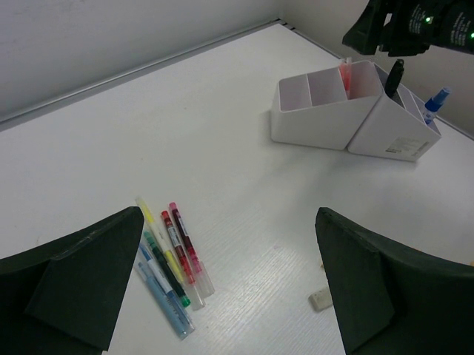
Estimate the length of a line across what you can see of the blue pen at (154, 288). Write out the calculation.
Physical size ≈ 10.7 cm
Endpoints: (137, 262), (185, 336)
Size in pixels = √((185 - 137)² + (336 - 262)²) = 88 px
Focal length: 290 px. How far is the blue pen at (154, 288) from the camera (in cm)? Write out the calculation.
Distance = focal length · physical size / size in pixels = 290 · 10.7 / 88 = 35.3 cm
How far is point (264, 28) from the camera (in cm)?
79.6
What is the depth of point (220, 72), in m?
0.630
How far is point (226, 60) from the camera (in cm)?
66.2
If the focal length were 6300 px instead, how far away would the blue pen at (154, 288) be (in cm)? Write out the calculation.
Distance = focal length · physical size / size in pixels = 6300 · 10.7 / 88 = 766.0 cm
